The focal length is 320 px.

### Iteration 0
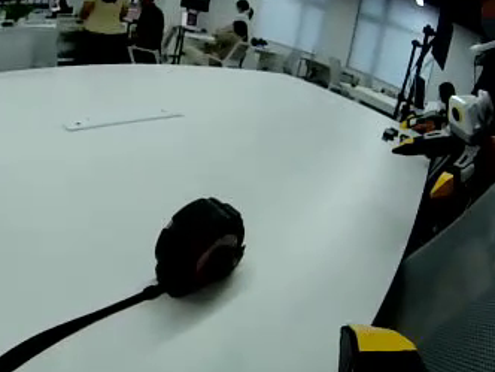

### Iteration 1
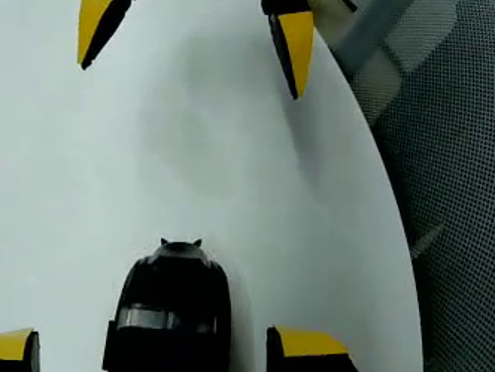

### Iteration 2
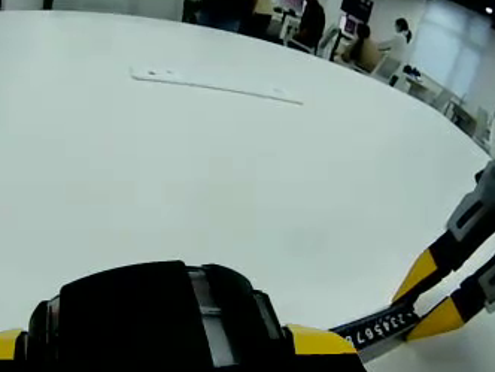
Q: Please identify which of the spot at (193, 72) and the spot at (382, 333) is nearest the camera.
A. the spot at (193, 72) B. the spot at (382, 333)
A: B
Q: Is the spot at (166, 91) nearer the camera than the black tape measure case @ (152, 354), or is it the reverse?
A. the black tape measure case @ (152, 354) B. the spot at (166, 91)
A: A
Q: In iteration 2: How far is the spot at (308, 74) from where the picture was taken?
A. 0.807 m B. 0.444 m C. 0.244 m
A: A
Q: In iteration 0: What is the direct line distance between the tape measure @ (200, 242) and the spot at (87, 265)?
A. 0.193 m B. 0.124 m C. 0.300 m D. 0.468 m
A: B
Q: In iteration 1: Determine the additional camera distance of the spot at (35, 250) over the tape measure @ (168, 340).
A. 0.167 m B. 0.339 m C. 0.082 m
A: C
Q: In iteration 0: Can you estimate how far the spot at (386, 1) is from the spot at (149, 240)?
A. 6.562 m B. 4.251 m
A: A
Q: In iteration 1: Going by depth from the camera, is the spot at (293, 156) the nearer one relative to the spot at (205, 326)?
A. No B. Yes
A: A
